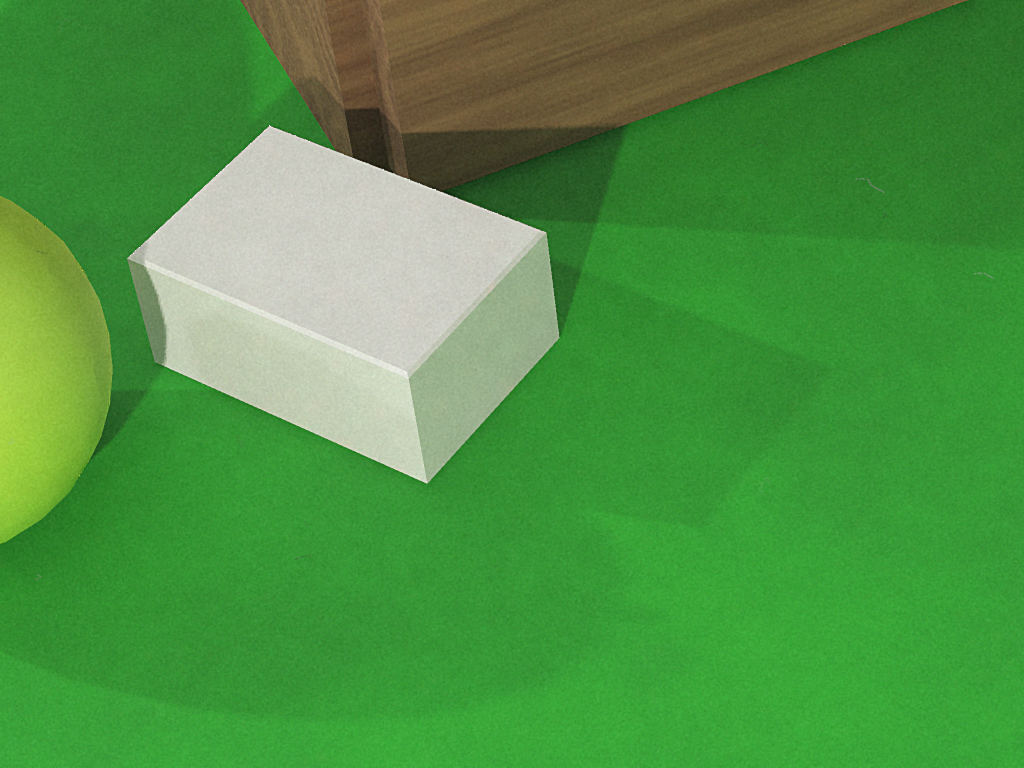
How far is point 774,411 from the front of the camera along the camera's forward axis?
21.83 inches

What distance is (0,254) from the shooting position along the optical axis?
515 millimetres

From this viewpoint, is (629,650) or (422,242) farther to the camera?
(422,242)

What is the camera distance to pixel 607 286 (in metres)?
0.58

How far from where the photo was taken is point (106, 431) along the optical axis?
1.868 ft

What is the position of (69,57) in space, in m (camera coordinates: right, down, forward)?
(-0.105, -0.078, 0.660)

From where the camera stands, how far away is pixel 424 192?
22.23 inches

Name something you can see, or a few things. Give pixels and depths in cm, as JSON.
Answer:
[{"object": "box", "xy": [348, 300], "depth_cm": 54.4}]

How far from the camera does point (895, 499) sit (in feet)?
1.75

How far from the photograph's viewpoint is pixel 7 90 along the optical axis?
2.143 ft

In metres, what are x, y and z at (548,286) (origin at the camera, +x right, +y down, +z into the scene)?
(0.007, -0.020, 0.562)

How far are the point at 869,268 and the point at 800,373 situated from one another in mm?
34

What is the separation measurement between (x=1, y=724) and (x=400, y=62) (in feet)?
0.53

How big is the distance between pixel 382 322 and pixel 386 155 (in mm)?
85

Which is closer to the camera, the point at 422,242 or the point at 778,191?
the point at 422,242

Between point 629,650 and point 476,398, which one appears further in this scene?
point 476,398

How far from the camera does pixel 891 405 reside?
0.55 m

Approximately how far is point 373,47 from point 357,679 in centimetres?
14.5
